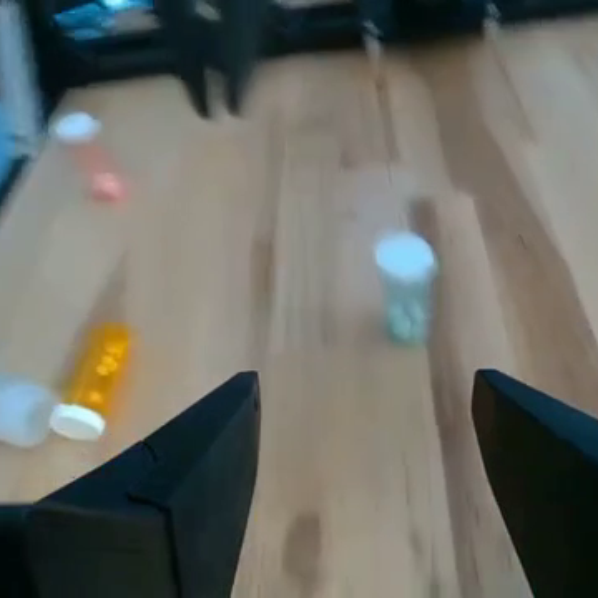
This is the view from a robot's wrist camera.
Input: What is the depth value of the white-capped bottle at x=402, y=286? Roughly is fine. Reply in plain English.
Output: From where the picture was taken, the white-capped bottle at x=402, y=286 is about 26cm away.
Input: More than 4cm wide: is that true of the white-capped bottle at x=402, y=286? Yes or no?
Output: no
